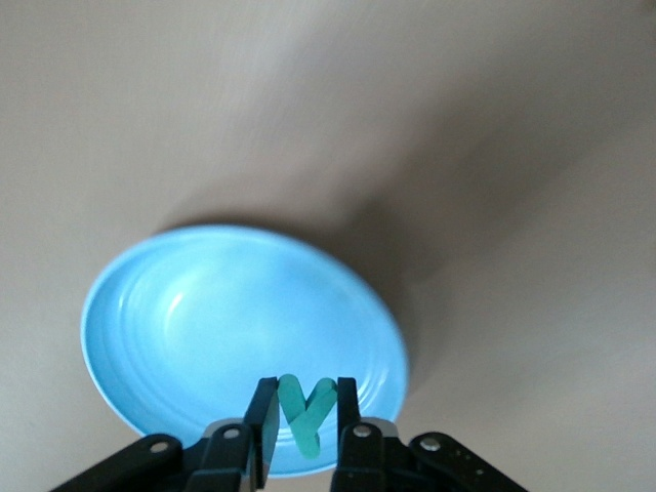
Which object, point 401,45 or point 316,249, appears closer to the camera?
point 401,45

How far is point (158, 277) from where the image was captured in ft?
0.765

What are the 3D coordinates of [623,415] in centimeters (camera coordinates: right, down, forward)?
(20.1, 11.3, 27.1)

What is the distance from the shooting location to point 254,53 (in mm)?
186

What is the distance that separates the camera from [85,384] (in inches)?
11.55

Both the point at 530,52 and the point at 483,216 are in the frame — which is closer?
the point at 530,52

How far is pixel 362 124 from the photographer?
0.647ft

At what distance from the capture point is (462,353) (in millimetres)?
256

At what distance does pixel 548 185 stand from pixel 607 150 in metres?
0.030

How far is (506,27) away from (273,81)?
0.109 m

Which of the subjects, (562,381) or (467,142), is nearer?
(467,142)

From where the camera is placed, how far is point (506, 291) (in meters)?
0.233

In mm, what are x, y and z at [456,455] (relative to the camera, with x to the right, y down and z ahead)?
(33, 54, 104)

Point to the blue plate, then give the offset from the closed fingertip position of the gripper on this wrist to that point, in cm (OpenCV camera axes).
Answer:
[205, 327], offset (-7.0, -1.3, 8.8)

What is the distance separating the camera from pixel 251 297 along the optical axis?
0.239 m

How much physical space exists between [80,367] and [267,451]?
0.220m

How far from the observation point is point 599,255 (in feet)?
0.721

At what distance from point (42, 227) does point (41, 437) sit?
20.0 centimetres
